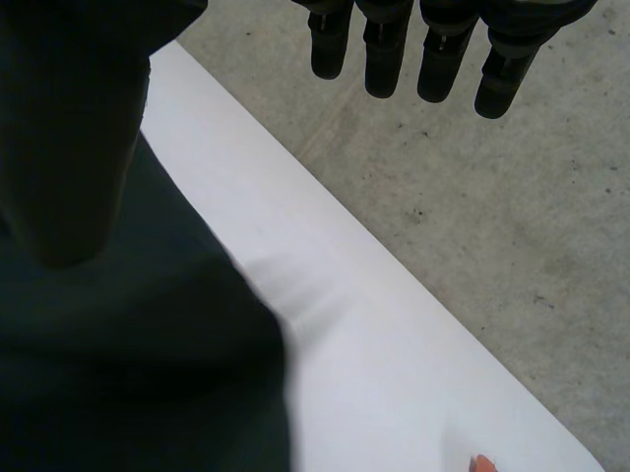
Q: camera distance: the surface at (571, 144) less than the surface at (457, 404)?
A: no
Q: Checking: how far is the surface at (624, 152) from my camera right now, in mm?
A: about 470 mm
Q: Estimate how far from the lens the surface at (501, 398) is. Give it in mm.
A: about 489 mm
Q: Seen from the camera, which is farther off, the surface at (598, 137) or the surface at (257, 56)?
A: the surface at (257, 56)
